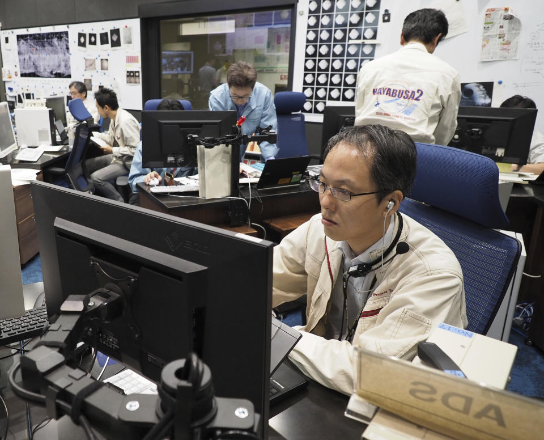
Give an estimate of the overall length of the black-framed eyeglasses at pixel x=335, y=190. Use centimetres. Return JSON.
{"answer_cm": 14}
